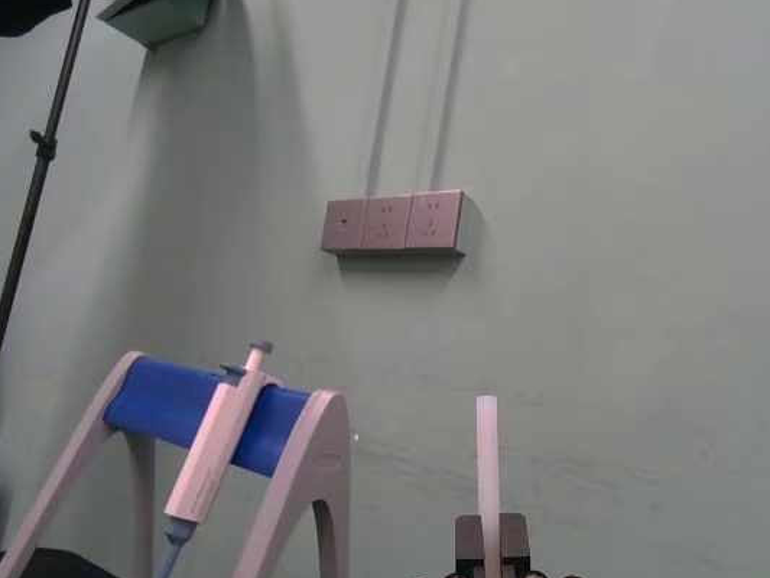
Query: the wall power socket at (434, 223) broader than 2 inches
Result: yes
